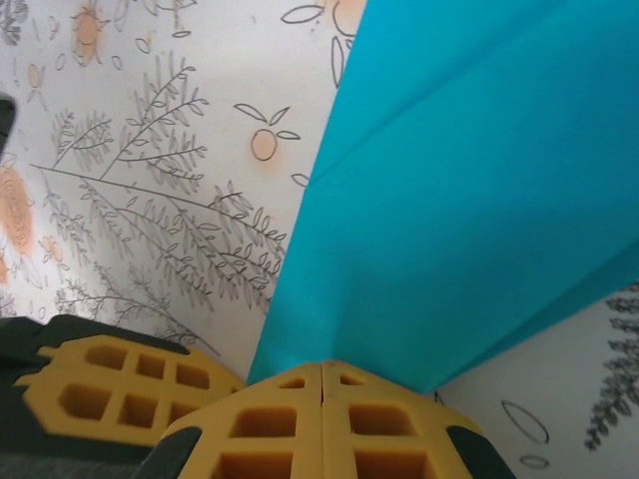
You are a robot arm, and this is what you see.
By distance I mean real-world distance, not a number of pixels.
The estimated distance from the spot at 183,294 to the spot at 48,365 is 4.5 cm.
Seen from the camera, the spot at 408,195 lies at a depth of 7.2 cm.
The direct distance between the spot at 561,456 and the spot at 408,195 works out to 5.7 cm.
